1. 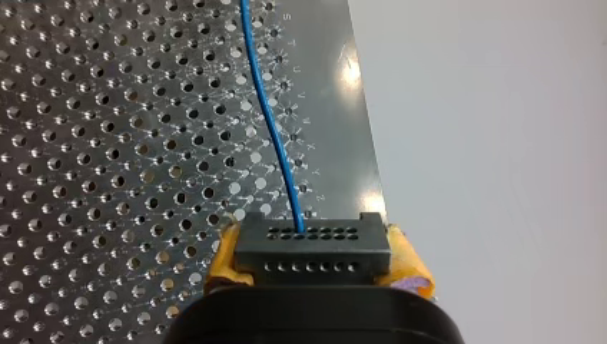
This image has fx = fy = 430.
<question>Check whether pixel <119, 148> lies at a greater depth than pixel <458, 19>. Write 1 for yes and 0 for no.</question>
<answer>0</answer>
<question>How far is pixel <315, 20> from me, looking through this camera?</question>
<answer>Around 0.332 m.</answer>
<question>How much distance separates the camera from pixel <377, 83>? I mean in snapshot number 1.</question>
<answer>Its depth is about 0.348 m.</answer>
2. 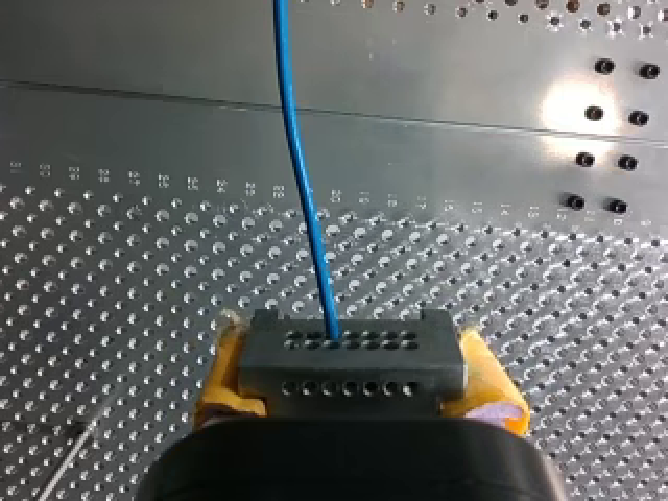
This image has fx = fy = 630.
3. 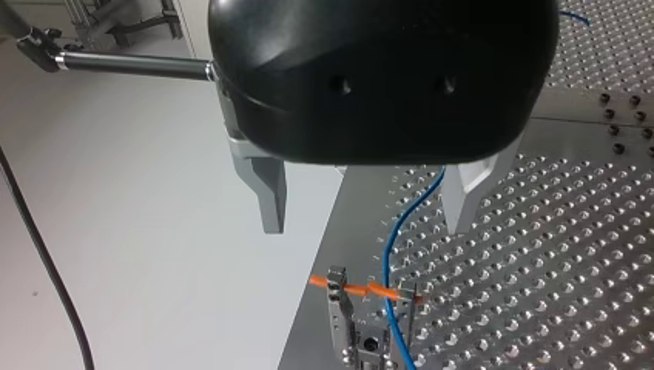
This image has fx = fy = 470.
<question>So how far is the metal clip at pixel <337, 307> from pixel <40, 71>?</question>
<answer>Best guess: 2.478 m.</answer>
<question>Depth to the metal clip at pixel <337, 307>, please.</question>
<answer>Somewhere near 0.175 m.</answer>
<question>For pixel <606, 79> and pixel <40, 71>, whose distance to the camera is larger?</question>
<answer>Pixel <40, 71>, I'd say.</answer>
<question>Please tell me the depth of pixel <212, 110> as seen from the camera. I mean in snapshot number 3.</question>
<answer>About 1.833 m from the camera.</answer>
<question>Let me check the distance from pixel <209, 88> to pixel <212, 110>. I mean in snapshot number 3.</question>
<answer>I get 0.160 m.</answer>
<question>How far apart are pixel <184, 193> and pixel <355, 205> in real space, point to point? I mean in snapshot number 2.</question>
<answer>They're about 0.119 m apart.</answer>
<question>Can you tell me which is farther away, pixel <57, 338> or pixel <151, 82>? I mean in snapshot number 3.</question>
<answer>I think pixel <151, 82>.</answer>
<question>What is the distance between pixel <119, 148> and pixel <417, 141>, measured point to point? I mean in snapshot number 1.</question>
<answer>Somewhere around 0.229 m.</answer>
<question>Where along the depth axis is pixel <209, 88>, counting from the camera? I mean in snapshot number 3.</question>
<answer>Maybe 1.941 m.</answer>
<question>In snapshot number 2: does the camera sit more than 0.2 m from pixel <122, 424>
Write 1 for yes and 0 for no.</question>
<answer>1</answer>
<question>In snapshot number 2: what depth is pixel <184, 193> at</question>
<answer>Around 0.439 m.</answer>
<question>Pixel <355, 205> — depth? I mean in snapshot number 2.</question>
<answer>About 0.441 m from the camera.</answer>
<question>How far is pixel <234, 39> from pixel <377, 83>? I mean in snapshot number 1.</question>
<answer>Estimated: 0.117 m.</answer>
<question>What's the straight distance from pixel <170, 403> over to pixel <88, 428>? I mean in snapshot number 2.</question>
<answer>~0.068 m</answer>
